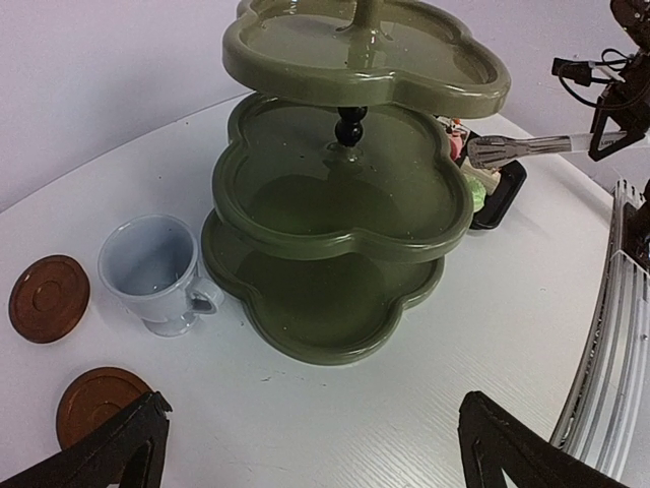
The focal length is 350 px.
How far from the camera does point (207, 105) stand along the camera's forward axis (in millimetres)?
589

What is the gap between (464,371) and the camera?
0.318 meters

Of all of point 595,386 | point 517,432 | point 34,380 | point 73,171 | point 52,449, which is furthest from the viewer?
point 73,171

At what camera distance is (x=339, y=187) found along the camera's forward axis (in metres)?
0.275

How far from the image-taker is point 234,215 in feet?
0.779

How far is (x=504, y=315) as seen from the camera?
367 millimetres

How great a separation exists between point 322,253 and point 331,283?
0.142 m

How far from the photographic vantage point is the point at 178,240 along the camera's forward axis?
290 mm

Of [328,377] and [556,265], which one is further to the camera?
[556,265]

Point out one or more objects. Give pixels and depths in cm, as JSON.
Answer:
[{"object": "cup", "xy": [152, 269], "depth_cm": 31.1}]

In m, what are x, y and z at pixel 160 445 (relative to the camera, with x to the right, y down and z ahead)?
(-0.047, 0.064, 0.085)

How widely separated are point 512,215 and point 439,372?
0.305 meters

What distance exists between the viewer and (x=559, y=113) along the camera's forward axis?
25.59 inches

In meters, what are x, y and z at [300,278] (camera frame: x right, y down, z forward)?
(-0.016, 0.042, 0.365)

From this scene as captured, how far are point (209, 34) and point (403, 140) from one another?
39.9 centimetres

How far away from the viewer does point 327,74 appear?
0.473 ft

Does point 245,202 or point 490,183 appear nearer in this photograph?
point 245,202

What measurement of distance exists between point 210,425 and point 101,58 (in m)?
0.490
